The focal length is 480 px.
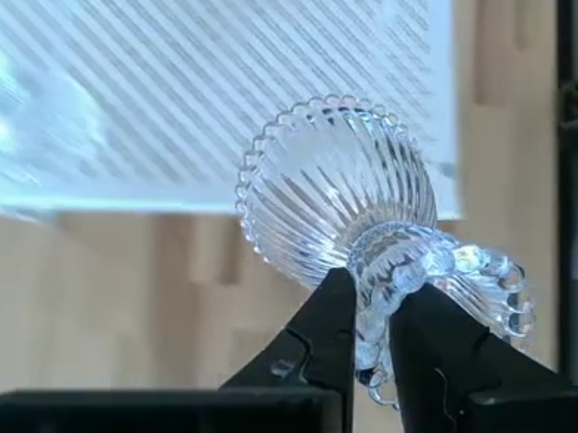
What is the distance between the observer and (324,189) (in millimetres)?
139

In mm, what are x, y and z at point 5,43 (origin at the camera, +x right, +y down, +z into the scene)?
(-169, -104, 299)

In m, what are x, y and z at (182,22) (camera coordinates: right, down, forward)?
(-0.067, -0.123, 0.311)

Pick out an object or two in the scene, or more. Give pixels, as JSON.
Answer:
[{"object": "clear ribbed glass holder", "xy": [339, 207]}]

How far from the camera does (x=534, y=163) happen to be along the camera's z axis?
1.601ft

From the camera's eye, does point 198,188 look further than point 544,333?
No

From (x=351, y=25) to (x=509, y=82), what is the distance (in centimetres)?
26.2

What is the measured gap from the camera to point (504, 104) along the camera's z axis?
1.615 ft

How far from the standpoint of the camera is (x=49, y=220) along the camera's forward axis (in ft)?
1.45

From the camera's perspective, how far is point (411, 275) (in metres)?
0.09

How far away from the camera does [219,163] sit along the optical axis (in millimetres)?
302

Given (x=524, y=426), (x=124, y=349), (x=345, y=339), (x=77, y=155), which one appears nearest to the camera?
(x=524, y=426)

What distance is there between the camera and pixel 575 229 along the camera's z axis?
48.5cm

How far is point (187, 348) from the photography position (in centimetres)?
43.8

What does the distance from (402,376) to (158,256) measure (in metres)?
0.38

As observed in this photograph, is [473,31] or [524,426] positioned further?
[473,31]

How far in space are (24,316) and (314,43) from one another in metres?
0.34

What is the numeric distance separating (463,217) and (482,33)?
203mm
